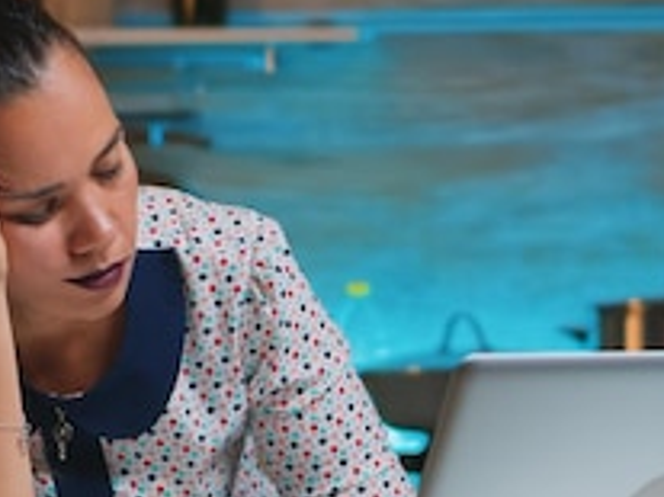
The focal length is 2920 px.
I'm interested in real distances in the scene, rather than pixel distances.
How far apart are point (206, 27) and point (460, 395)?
3099 mm

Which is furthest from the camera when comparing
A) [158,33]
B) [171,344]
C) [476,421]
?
[158,33]

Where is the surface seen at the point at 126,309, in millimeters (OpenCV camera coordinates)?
(-172, 51, 2439)

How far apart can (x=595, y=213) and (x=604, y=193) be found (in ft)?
0.12

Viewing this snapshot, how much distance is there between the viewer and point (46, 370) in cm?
246

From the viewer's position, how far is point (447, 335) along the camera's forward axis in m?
4.77

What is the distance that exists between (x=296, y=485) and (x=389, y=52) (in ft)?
8.20

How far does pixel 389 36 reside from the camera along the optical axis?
15.9 feet

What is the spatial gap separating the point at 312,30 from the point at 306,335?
7.29ft

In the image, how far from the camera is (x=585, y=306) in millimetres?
4810

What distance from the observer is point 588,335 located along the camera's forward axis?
186 inches

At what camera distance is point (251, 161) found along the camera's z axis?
487cm

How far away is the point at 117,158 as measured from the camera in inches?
90.8

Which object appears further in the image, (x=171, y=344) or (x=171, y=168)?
(x=171, y=168)

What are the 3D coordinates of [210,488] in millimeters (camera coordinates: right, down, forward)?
(-103, 203, 2466)

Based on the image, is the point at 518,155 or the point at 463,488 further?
the point at 518,155

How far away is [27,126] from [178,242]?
236 millimetres

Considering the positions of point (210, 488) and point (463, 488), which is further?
point (210, 488)

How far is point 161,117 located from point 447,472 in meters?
3.18

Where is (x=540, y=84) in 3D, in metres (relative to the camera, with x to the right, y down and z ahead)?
(0.34, -0.27, 4.82)

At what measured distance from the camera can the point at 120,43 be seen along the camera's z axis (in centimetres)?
465

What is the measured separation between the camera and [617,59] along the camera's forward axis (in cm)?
481

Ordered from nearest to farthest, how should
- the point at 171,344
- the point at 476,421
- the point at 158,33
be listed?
the point at 476,421 < the point at 171,344 < the point at 158,33
